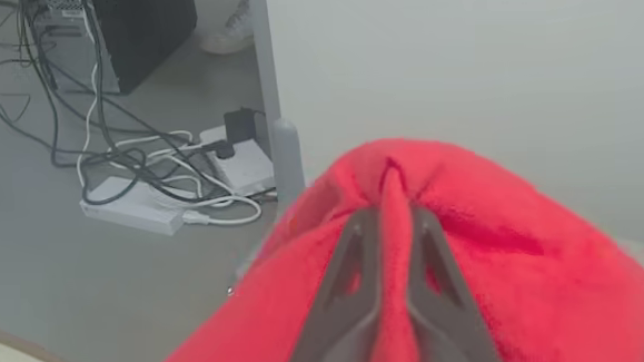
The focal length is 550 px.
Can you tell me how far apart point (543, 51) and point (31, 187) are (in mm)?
993

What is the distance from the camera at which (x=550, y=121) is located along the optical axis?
587 millimetres

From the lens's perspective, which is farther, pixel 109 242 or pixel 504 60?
pixel 109 242

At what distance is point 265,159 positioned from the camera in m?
1.14

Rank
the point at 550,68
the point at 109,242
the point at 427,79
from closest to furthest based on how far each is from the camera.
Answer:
the point at 550,68, the point at 427,79, the point at 109,242

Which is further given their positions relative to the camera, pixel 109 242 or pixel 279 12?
pixel 109 242

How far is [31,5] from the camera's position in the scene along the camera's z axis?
1.20 m

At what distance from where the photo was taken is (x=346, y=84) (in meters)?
0.70

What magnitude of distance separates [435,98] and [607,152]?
8.18 inches

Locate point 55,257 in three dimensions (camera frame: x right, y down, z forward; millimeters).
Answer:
(-437, 128, 968)

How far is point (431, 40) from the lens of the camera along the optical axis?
0.61 m

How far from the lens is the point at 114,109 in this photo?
1396 millimetres

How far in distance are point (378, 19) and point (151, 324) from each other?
54.1 cm

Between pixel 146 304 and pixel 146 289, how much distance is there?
0.112 ft

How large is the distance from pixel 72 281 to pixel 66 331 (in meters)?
0.10

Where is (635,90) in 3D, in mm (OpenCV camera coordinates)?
(323, -94, 521)

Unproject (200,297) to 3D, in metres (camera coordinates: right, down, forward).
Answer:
(-0.179, 0.177, 0.857)

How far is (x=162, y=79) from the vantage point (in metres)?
1.56

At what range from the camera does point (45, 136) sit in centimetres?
128.0

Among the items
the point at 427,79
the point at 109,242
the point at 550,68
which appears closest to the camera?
the point at 550,68

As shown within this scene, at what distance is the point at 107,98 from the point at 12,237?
1.602 feet

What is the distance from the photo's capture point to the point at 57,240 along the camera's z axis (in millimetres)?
1005

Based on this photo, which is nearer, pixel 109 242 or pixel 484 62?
pixel 484 62
